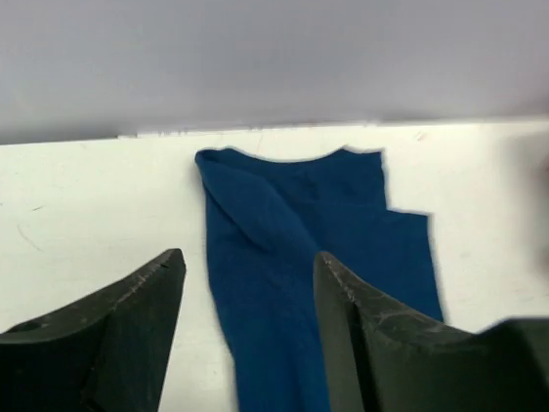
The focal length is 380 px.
Q: Which of point [333, 130] and point [338, 390] is at the greater distance from the camera?
Options: point [333, 130] | point [338, 390]
A: point [333, 130]
Q: Is point [210, 389] in excess of 40 centimetres from the lens?
Options: Yes | No
A: No
Q: how far point [210, 389] from point [333, 130]
Options: 31 centimetres | 6 centimetres | 18 centimetres | 11 centimetres
A: 31 centimetres
Q: what depth is point [365, 66] at
Options: 73 centimetres | 40 centimetres
A: 40 centimetres
